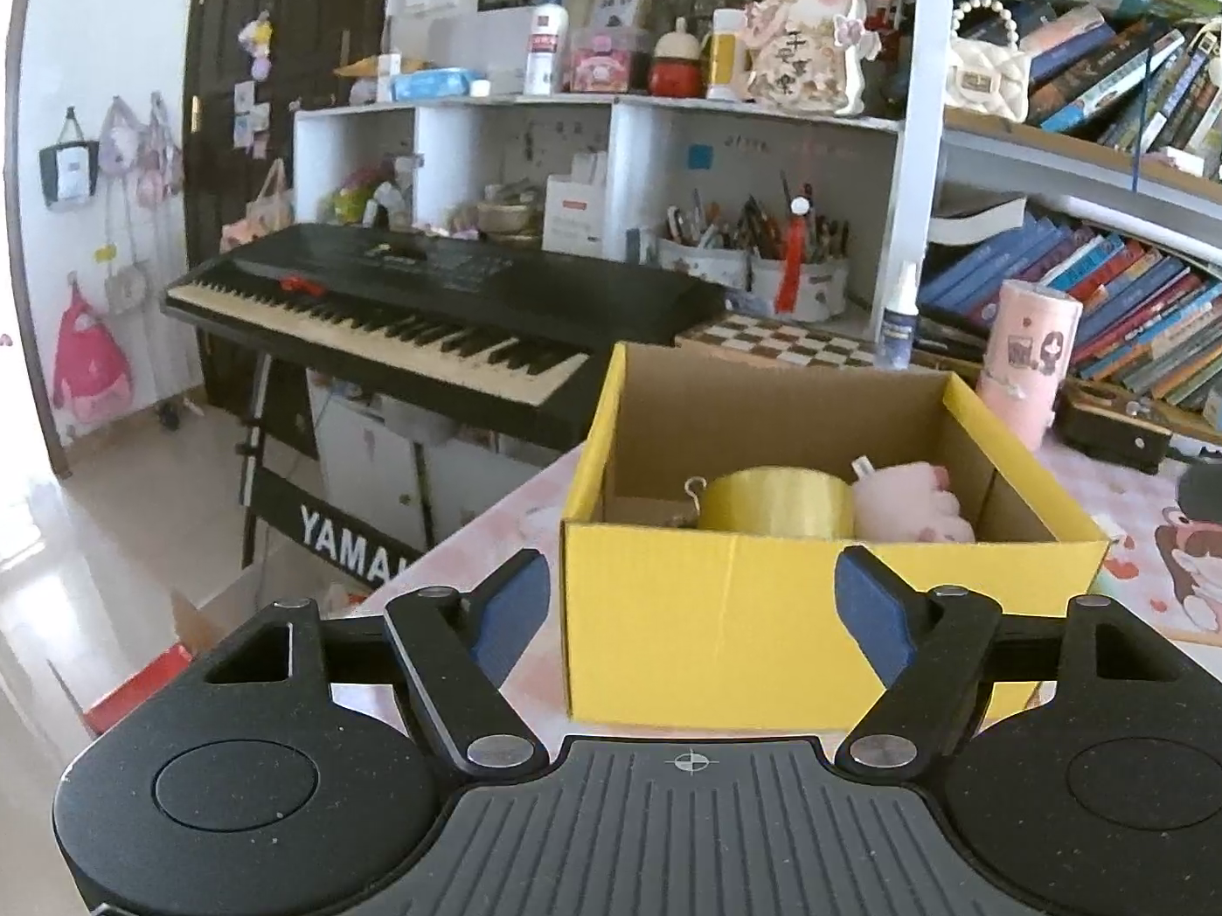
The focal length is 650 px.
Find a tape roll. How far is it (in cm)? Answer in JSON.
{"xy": [775, 504], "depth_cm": 32.7}
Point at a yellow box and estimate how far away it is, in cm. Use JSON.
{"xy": [736, 622], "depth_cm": 24.9}
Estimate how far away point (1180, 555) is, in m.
0.436
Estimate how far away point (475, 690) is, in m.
0.069
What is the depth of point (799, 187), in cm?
97.5
